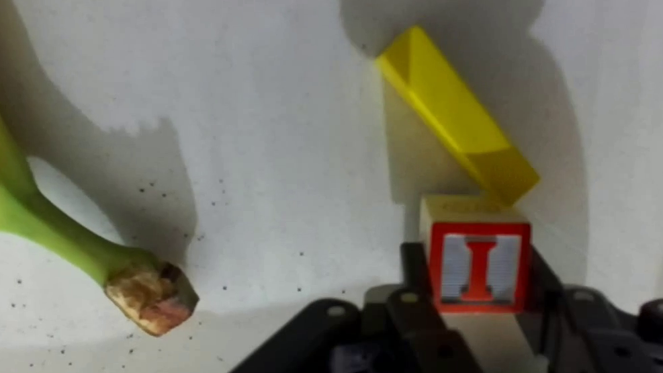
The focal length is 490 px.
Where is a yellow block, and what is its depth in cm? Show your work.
Position in the image: (418, 71)
Endpoints: (394, 41), (519, 198)
Span in pixels = sqrt((519 - 394)^2 + (198 - 41)^2) = 201 px
True span: about 6.2 cm
Distance from the camera = focal length * true span / span in pixels = 490 * 6.2 / 201 = 15.1 cm
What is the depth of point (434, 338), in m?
0.102
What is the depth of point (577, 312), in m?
0.121
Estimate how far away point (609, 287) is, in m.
0.197
